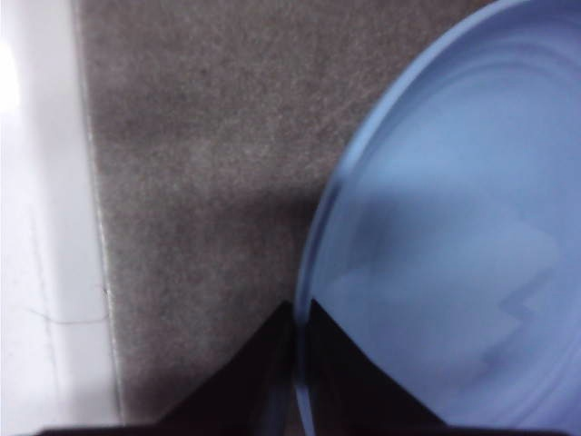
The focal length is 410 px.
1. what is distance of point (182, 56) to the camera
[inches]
roughly 5.3 in
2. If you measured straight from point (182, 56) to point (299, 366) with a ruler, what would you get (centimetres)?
roughly 10.3 cm
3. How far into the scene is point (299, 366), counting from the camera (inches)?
roughly 4.4 in
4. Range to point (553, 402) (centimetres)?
roughly 18.9 cm
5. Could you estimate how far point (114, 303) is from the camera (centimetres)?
roughly 13.8 cm
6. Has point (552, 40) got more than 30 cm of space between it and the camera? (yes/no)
no
